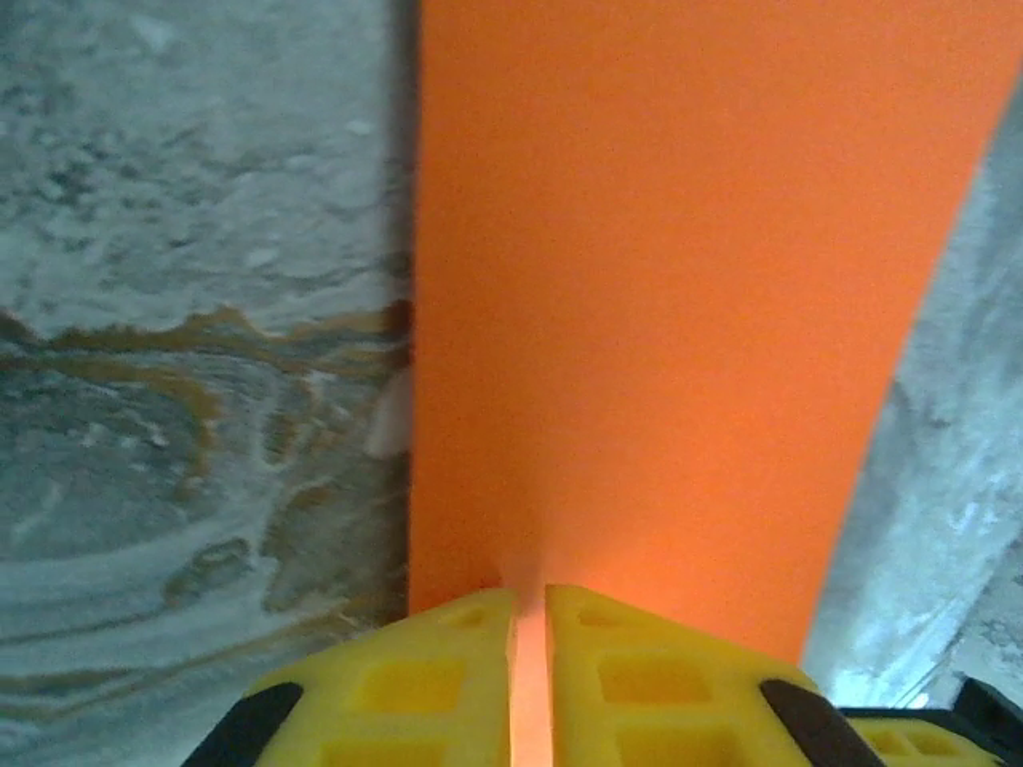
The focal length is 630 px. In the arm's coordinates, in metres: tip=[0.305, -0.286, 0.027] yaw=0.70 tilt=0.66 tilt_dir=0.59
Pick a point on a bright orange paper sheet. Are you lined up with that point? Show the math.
Bright orange paper sheet: pixel (688, 203)
Where the gripper would land if lowered straight down: (484, 575)
Offset right in the picture ≈ 0.025 m
Offset up in the picture ≈ 0.057 m
Picture right, in the arm's axes = (cos(yaw), sin(yaw)) = (cos(0.70), sin(0.70)) = (0.765, 0.644)
Picture up, in the arm's axes = (-sin(yaw), cos(yaw)) = (-0.644, 0.765)
Move = offset right × picture right + offset up × picture up = 0.025 × (0.765, 0.644) + 0.057 × (-0.644, 0.765) = (-0.018, 0.060) m
Target = tip + move = (0.305, -0.286) + (-0.018, 0.060) = (0.287, -0.226) m
Distance to move = √((-0.018)² + 0.060²) = 0.063 m
Lined up (within 0.02 m)? 0.063 ≥ 0.02, so no
